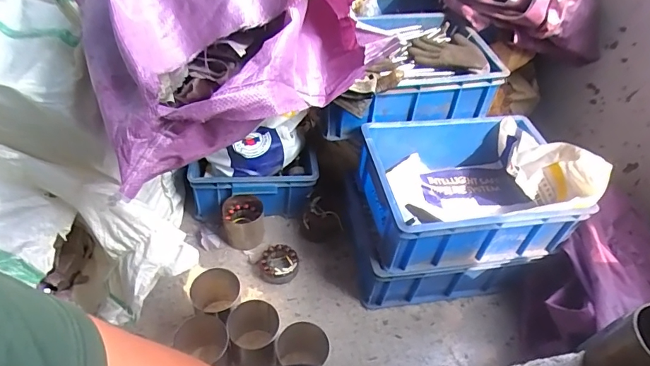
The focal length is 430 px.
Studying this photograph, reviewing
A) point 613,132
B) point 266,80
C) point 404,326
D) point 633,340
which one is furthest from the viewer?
point 613,132

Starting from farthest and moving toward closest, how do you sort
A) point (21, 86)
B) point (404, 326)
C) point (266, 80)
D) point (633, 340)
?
point (404, 326)
point (21, 86)
point (266, 80)
point (633, 340)

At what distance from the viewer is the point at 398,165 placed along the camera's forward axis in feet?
3.274

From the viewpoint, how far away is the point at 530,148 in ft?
2.967

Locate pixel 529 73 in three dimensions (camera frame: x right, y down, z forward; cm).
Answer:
(56.8, -30.5, 119.9)

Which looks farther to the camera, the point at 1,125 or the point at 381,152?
the point at 381,152

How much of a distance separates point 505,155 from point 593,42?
1.388 feet

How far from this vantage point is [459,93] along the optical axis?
3.017ft

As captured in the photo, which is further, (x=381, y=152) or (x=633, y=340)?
(x=381, y=152)

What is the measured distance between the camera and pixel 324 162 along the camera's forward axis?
1031 millimetres

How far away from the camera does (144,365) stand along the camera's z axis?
0.889 feet

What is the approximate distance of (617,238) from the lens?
903 mm

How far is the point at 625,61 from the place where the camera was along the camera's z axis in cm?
105.6

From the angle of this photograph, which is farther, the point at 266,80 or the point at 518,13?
the point at 518,13

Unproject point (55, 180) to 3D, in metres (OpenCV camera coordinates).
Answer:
(-0.435, -0.004, 0.696)

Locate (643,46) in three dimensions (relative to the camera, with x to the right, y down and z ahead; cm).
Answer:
(75.3, -32.3, 102.1)

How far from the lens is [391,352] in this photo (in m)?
0.871

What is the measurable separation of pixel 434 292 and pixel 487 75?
479 mm

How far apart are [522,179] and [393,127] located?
11.29 inches

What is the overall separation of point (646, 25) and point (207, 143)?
106.6 centimetres

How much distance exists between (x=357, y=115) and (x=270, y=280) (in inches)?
15.93

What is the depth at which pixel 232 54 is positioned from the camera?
61.6cm

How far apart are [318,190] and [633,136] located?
782mm
